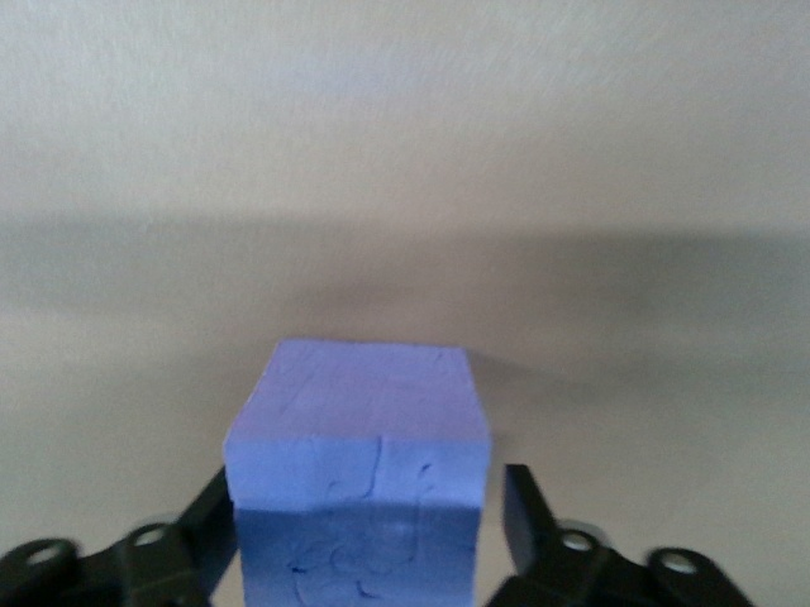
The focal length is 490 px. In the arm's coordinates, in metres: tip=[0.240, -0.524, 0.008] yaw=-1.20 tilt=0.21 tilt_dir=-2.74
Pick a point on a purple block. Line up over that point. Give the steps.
Purple block: pixel (357, 488)
Where the gripper would land: (380, 466)
Error right in the picture ≈ -0.001 m
Error up in the picture ≈ 0.035 m, ignoring height (the point only appears below the landing spot because of the viewpoint)
Picture right, in the arm's axes = (cos(yaw), sin(yaw)) = (cos(-1.20), sin(-1.20)) = (0.362, -0.932)
Picture up, in the arm's axes = (-sin(yaw), cos(yaw)) = (0.932, 0.362)
Move = error right × picture right + error up × picture up = -0.001 × (0.362, -0.932) + 0.035 × (0.932, 0.362) = (0.032, 0.014) m
New position = tip + move = (0.240, -0.524) + (0.032, 0.014) = (0.272, -0.510) m
Distance to move = √(0.032² + 0.014²) = 0.035 m
Already lined up (within 0.02 m)? 0.035 ≥ 0.02, so no
